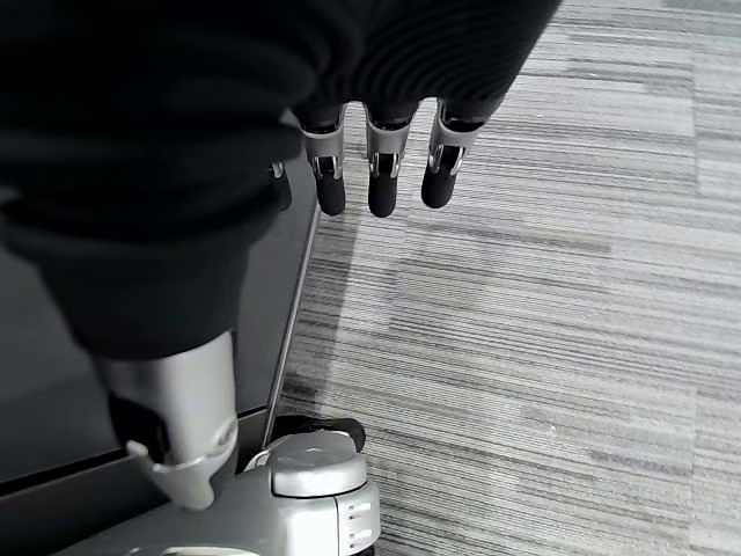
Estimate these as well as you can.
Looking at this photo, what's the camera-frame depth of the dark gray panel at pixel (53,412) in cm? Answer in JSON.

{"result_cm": 16}

